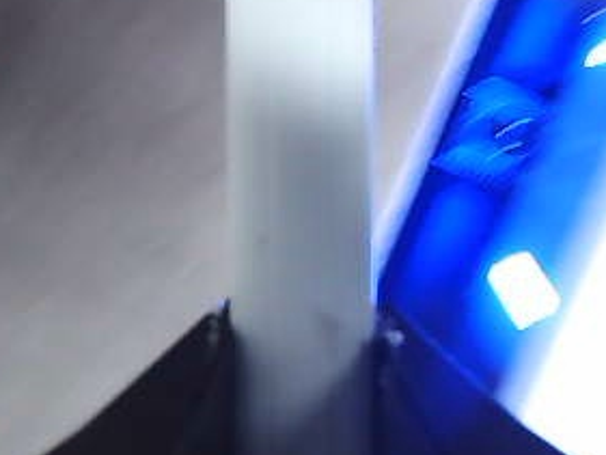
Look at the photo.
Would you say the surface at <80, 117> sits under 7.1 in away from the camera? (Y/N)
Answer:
N.
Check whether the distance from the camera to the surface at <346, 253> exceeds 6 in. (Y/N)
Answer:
N.
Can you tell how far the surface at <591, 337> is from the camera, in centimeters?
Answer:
From the lens, the surface at <591, 337> is about 25.1 cm away.
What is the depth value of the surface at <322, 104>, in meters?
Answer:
The camera sees the surface at <322, 104> at a depth of 0.113 m.
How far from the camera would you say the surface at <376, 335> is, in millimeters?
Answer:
The surface at <376, 335> appears at a camera distance of 121 mm.
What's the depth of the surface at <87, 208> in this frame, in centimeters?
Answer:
Along the camera's viewing axis, the surface at <87, 208> is 24.6 cm out.
